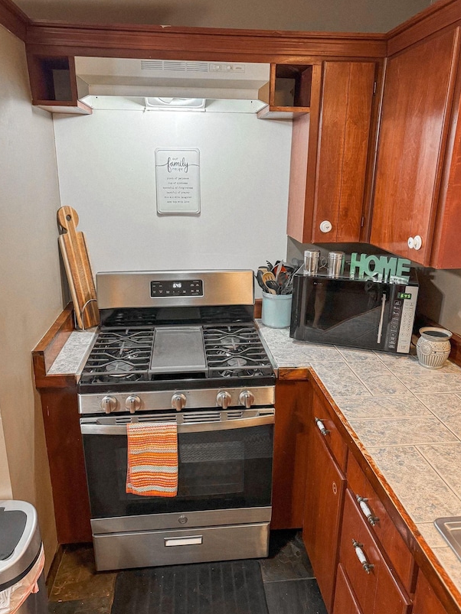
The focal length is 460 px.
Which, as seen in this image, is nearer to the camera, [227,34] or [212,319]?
[227,34]

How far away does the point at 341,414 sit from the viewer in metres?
1.41

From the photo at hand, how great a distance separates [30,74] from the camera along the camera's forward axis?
170 cm

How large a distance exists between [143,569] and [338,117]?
6.48ft

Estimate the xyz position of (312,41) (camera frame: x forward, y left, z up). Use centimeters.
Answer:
(175, -31, 100)

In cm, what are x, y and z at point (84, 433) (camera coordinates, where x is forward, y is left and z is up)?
(167, 53, -46)

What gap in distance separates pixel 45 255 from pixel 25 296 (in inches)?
12.4

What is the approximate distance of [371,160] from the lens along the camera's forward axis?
1857 mm

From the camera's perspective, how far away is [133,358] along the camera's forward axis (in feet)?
6.02

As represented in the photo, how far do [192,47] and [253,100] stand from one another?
374 millimetres

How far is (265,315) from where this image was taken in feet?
7.12

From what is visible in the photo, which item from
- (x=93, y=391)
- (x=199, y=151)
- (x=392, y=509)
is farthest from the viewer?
(x=199, y=151)

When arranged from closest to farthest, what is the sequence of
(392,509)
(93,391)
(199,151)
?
(392,509)
(93,391)
(199,151)

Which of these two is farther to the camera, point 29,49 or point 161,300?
point 161,300

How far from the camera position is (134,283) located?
2.11 m

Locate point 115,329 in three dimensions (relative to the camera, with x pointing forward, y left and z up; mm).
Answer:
(2113, 529, -105)

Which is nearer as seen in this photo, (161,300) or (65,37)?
(65,37)

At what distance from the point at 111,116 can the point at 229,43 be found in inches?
24.3

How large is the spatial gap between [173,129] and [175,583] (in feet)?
6.26

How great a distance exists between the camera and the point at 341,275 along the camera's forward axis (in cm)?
187

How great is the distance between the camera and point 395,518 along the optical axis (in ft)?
3.39

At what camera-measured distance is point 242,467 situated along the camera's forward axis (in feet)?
5.90

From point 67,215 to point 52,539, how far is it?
53.6 inches
